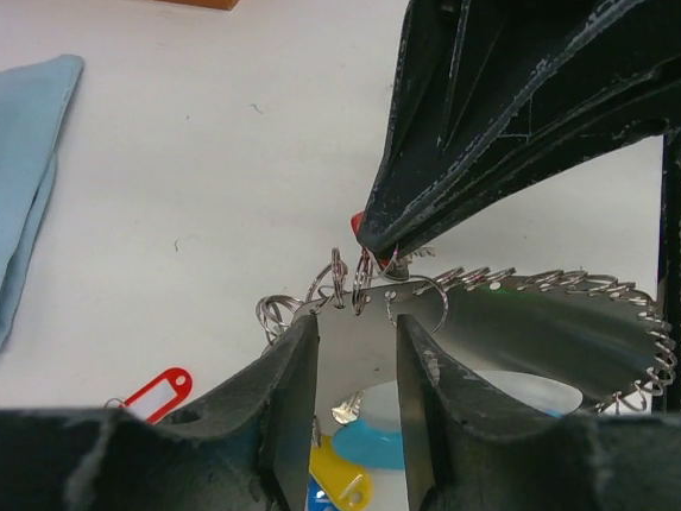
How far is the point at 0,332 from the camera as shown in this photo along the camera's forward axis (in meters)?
0.299

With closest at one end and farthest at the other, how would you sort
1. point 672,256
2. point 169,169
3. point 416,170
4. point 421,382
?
point 421,382 < point 416,170 < point 672,256 < point 169,169

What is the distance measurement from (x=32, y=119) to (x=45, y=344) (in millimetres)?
198

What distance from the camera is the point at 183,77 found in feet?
1.370

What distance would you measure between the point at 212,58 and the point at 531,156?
38.3cm

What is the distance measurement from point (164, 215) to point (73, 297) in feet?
0.265

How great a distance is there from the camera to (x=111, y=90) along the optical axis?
0.421m

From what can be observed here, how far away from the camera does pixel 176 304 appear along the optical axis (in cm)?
30.2

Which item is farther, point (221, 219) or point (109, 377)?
point (221, 219)

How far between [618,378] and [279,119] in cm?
29.8

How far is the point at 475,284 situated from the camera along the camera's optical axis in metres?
0.162

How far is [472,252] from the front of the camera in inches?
11.56

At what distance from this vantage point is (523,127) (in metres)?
0.109

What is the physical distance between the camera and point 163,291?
308 millimetres

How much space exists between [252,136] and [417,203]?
0.270 metres

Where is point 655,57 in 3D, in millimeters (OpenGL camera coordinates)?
(60, 38, -85)

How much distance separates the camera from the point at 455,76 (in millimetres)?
121

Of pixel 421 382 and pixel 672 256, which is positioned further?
pixel 672 256

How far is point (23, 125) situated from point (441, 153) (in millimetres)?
388

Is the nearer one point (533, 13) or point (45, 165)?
point (533, 13)

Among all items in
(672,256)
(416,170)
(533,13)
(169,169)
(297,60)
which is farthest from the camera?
(297,60)

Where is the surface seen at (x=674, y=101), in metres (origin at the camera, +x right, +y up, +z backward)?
(0.071, 0.033, -0.095)

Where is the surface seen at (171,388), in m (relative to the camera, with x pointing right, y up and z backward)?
(-0.099, -0.078, -0.274)
